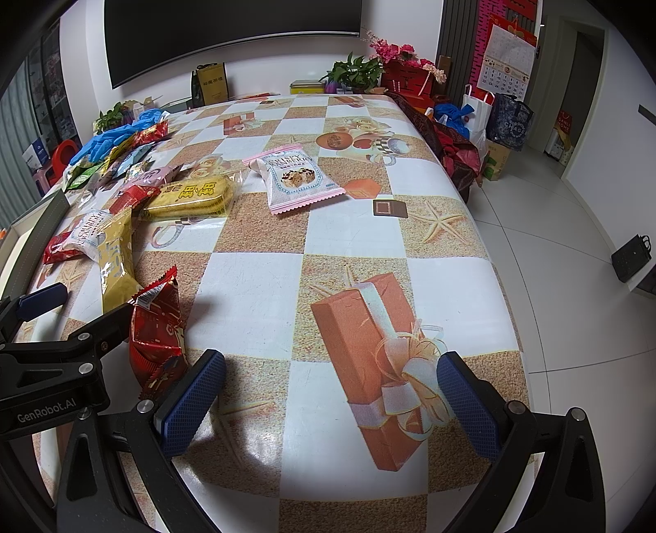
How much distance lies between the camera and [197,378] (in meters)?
0.079

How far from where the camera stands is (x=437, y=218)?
6.70 inches

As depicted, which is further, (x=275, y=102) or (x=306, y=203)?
(x=275, y=102)

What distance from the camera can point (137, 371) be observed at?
0.082 metres

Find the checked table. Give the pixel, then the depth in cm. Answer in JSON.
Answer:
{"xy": [263, 286], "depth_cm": 13.6}

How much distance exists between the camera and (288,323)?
123 mm

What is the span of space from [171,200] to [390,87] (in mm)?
1423

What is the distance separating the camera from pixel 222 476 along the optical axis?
7.5cm

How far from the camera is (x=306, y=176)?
0.581 ft

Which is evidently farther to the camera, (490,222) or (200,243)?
(490,222)

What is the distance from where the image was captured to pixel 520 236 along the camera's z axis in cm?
103.7

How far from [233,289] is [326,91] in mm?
1340

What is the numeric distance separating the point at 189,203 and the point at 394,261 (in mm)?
154

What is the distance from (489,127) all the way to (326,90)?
97.4cm

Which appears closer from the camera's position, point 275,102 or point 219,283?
point 219,283

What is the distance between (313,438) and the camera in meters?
0.090

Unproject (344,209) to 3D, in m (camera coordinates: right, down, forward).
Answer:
(0.009, -0.050, 0.176)

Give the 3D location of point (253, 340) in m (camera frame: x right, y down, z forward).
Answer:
(-0.039, 0.030, 0.117)
